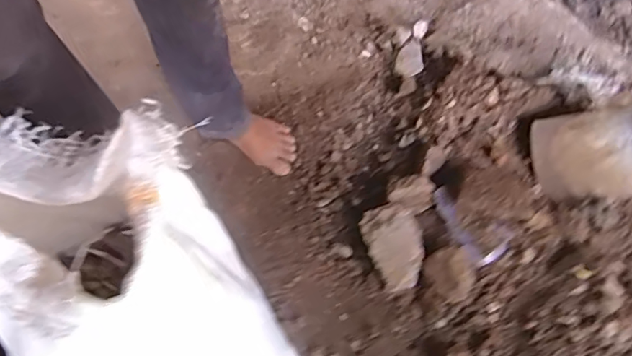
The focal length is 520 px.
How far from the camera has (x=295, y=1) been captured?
4.080 feet

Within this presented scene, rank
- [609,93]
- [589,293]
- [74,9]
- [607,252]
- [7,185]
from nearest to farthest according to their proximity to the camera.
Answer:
[7,185]
[589,293]
[607,252]
[609,93]
[74,9]

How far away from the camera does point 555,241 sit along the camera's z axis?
2.763 feet

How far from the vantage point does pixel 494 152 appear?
996 millimetres

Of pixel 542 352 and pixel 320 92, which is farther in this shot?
pixel 320 92

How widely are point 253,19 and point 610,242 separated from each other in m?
0.89

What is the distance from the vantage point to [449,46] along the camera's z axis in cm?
112.3

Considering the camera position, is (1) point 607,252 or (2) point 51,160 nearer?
(2) point 51,160

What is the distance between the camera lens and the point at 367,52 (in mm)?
1153

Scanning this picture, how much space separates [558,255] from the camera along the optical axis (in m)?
0.86

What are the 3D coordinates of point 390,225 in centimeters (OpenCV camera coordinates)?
(13.0, 8.3, 88.6)

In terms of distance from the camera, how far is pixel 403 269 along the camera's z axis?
2.801 feet

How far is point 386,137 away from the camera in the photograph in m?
1.03

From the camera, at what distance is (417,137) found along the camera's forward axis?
3.288ft

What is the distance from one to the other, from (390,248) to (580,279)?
0.30 meters

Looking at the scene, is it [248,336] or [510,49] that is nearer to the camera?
[248,336]

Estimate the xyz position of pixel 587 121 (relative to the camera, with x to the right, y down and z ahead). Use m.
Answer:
(0.512, -0.104, 0.966)

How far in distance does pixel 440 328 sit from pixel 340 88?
0.54 m

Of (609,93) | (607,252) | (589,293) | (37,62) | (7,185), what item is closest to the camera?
(7,185)

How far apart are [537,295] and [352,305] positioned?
0.30 metres

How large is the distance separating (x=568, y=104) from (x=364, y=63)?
424 millimetres

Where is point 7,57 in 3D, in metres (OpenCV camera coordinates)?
(-0.325, -0.126, 0.569)

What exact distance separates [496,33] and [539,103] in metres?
0.21
